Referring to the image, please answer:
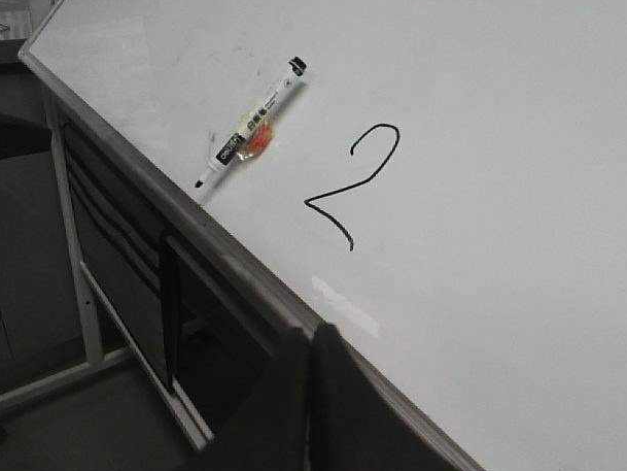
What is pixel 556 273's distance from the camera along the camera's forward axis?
0.27m

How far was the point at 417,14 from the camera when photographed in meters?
0.39

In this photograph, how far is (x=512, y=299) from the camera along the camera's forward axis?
0.28 m

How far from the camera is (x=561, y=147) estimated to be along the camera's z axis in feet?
0.96

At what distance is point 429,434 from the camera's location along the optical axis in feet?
0.89

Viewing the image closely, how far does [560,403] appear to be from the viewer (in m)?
0.25

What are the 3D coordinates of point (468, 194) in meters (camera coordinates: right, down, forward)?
(0.096, -0.026, 0.312)

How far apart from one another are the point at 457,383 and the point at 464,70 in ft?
0.68

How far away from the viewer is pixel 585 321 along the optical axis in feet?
0.83

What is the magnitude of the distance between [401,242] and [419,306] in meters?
0.04

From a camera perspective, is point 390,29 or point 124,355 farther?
point 124,355

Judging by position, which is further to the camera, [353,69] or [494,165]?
[353,69]

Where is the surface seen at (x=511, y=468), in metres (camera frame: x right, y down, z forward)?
(0.096, 0.112, 0.248)

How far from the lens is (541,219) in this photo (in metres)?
0.28

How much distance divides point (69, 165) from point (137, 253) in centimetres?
29.7

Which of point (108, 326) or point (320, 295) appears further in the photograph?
point (108, 326)

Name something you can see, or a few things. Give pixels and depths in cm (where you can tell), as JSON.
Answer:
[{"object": "metal frame leg", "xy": [76, 247]}, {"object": "whiteboard", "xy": [497, 143], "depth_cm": 31.3}]

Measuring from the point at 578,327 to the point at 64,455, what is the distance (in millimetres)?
1241
